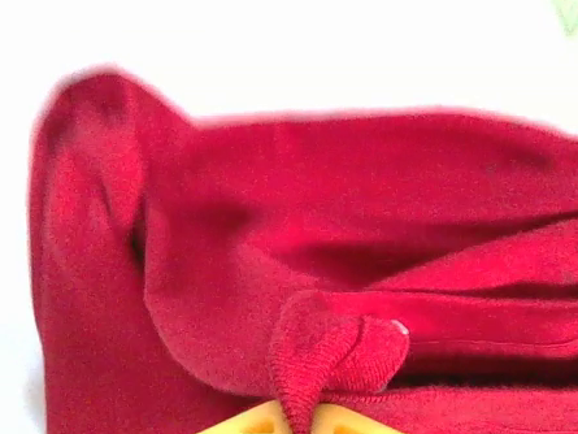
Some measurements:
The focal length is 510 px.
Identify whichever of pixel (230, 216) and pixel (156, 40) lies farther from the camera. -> Pixel (156, 40)
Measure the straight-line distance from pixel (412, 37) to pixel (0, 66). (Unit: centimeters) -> Approx. 32.3 centimetres
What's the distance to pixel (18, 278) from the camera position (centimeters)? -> Approx. 27.6 centimetres
